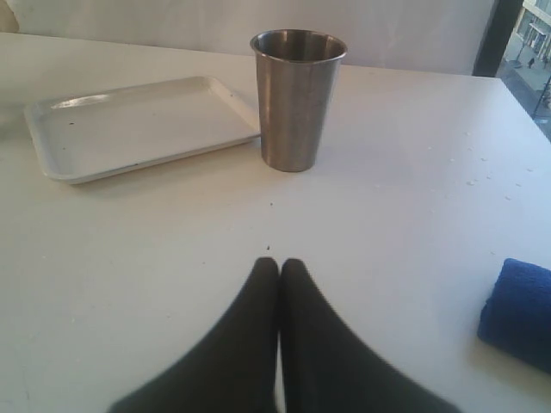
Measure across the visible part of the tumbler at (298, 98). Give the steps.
Actual size ≈ 14.3 cm
Edges: (298, 29), (298, 171)
Apparent size = 171 - 29 = 142 px
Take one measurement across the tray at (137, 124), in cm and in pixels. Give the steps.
Actual size ≈ 25.0 cm
Edges: (35, 146), (253, 110)
Apparent size = √((253 - 35)² + (146 - 110)²) = 221 px
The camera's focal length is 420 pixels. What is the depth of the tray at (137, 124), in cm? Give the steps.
Depth = focal length × actual size / apparent size = 420 × 25.0 / 221 = 47.5 cm
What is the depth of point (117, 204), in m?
0.40
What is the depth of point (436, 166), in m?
0.48
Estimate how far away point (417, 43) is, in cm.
70.3
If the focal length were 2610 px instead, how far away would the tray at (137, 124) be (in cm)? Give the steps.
Depth = focal length × actual size / apparent size = 2610 × 25.0 / 221 = 295.2 cm
